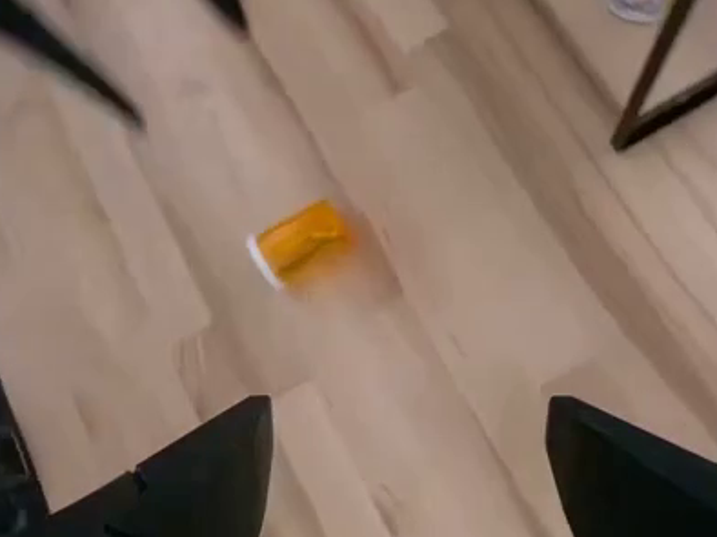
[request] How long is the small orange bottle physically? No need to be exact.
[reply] Around 70 mm
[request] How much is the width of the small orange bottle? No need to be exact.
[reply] Around 36 mm
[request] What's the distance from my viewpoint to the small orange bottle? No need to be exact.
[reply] Around 420 mm
